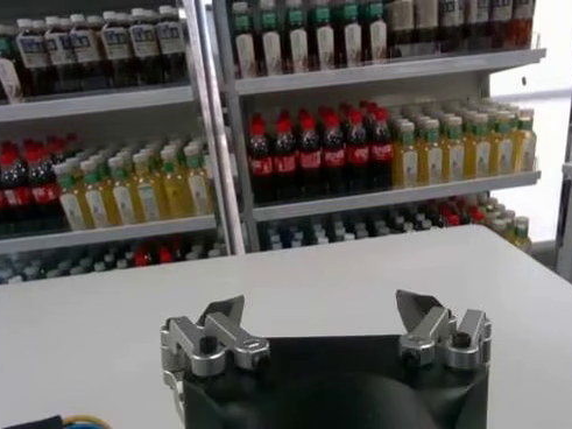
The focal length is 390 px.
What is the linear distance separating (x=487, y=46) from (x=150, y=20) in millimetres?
941

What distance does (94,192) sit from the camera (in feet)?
3.69

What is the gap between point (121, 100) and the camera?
3.468 ft

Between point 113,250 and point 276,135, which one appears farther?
point 113,250

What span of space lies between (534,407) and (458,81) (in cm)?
134.5

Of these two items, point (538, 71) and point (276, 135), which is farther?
point (538, 71)

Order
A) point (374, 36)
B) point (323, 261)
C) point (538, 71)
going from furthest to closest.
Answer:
point (538, 71) > point (374, 36) > point (323, 261)

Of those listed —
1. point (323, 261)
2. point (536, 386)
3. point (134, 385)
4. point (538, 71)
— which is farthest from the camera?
point (538, 71)

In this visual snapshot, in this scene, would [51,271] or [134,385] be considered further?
[51,271]

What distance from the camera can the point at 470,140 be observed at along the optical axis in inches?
43.43

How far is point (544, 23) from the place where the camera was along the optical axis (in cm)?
144.2

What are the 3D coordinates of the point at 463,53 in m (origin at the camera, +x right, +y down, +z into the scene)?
(0.511, -0.464, 1.078)

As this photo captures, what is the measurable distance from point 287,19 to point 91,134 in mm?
802

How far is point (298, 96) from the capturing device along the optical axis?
1360mm

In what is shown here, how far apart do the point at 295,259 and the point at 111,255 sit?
917 millimetres

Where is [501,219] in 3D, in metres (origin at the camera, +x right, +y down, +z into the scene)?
(0.684, 0.016, 1.173)

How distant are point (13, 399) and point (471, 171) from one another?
3.756 ft

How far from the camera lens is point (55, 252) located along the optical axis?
1.38 meters

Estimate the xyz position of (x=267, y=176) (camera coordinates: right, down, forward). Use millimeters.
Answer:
(-51, -109, 1124)

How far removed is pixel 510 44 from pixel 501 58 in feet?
0.25

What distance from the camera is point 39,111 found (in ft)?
3.49

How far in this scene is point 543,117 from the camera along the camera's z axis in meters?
1.56

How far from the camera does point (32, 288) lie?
639mm
